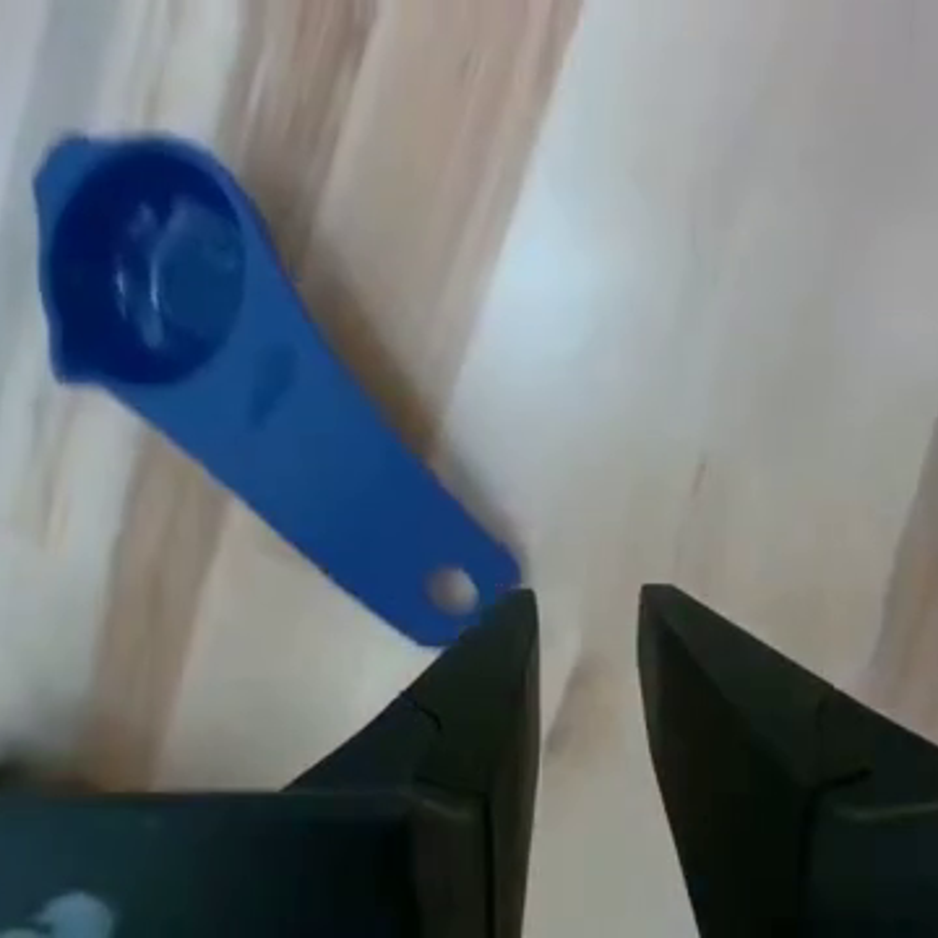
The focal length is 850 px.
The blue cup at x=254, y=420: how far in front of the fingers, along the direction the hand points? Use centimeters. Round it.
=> 7 centimeters.
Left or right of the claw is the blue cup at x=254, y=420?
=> Left.
